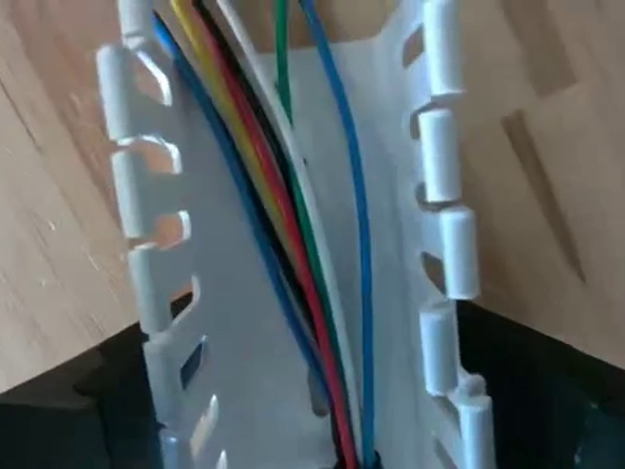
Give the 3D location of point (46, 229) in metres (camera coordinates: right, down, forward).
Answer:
(-0.069, -0.001, 0.103)

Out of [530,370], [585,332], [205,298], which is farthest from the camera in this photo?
[585,332]

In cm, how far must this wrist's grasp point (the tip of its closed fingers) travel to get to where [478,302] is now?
4.1

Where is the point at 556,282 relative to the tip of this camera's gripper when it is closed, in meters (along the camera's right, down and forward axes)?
(0.061, -0.008, 0.002)

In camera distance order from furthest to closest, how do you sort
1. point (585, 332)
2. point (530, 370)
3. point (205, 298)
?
1. point (585, 332)
2. point (205, 298)
3. point (530, 370)

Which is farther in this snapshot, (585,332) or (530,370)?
(585,332)

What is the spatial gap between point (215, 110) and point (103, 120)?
0.101ft

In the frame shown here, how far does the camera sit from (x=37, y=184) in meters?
0.102

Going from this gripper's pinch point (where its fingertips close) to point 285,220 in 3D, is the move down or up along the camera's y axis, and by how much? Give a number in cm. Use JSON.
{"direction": "up", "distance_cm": 2.3}

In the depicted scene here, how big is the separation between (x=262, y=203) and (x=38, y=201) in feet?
0.192

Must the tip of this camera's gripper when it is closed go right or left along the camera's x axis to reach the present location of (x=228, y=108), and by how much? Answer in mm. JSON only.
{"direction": "left", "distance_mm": 20}

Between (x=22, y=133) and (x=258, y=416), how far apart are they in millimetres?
93

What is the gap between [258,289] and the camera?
10.3cm

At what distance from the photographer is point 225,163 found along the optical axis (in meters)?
0.097

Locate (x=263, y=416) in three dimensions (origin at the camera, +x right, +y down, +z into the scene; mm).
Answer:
(-13, 46, 106)

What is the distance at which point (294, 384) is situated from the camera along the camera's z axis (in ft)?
0.351

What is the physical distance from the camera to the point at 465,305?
0.098 metres

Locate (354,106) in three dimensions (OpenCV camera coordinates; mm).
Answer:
(10, -31, 104)

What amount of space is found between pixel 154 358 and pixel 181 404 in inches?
0.61

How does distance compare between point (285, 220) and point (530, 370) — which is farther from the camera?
point (285, 220)

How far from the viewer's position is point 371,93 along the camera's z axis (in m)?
0.103

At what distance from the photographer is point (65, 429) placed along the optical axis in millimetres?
45

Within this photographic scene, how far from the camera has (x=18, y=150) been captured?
0.101 meters

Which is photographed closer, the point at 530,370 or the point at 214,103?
the point at 530,370

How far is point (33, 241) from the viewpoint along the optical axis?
103mm

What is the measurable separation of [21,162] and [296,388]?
91 millimetres

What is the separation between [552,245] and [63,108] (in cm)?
12.8
